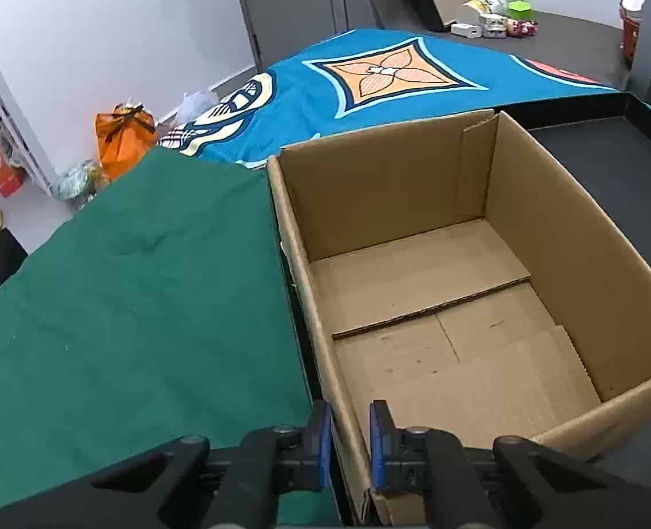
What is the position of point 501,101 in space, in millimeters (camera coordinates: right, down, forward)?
(200, -194, 441)

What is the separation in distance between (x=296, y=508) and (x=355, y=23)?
1355mm

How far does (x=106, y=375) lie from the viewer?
290 mm

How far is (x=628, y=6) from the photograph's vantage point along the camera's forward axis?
0.478m

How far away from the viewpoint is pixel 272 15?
1.399 m

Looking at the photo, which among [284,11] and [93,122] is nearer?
[93,122]

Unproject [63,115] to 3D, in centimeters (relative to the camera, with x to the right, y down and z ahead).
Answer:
(-81.8, -48.4, 109.5)

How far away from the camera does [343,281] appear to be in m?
0.288

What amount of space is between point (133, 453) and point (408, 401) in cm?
18.5

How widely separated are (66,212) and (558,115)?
1.429 metres

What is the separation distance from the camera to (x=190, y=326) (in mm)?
308

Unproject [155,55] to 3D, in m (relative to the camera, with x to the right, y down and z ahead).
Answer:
(-0.586, -0.728, 1.258)

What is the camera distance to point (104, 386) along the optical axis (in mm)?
284

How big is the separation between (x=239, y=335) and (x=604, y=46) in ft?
2.739

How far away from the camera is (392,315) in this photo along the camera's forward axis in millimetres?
263

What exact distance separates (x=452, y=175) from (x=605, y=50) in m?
0.653

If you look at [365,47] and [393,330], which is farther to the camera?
[365,47]

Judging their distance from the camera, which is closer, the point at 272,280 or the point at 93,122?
the point at 272,280

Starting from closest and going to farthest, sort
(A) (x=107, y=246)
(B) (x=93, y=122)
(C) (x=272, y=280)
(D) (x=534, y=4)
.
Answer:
1. (C) (x=272, y=280)
2. (A) (x=107, y=246)
3. (D) (x=534, y=4)
4. (B) (x=93, y=122)

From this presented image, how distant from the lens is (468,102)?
1.467ft

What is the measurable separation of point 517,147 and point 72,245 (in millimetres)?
430

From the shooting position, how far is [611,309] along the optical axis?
18.0 centimetres

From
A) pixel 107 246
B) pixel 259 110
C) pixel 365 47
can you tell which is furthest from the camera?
pixel 365 47
